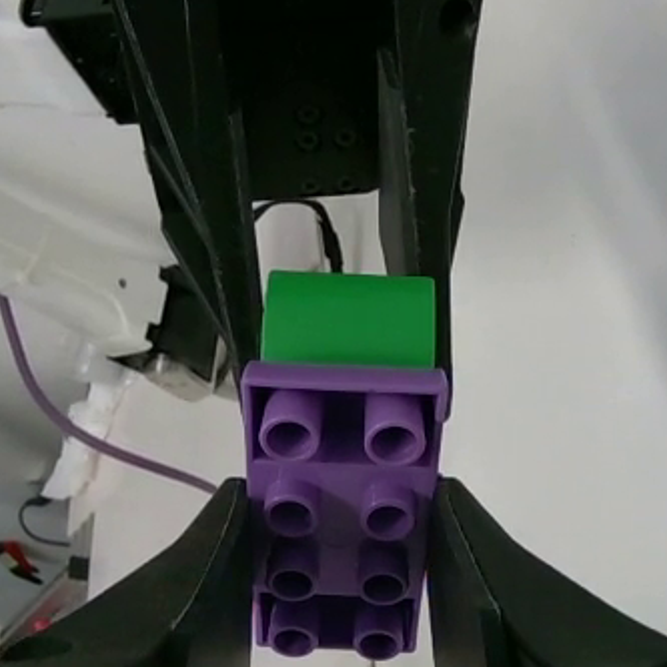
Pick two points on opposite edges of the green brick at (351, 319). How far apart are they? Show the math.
True size ≈ 3.0 cm
Opposite edges: (265, 316), (433, 323)
Apparent size = sqrt((433 - 265)^2 + (323 - 316)^2) = 168 px
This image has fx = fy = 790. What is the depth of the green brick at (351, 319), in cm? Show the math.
Distance = focal length * true size / apparent size = 790 * 3.0 / 168 = 14.1 cm
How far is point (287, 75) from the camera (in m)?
0.189
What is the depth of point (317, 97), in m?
0.195
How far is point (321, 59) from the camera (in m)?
0.187
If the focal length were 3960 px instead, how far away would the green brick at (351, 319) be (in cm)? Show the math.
Distance = focal length * true size / apparent size = 3960 * 3.0 / 168 = 70.7 cm
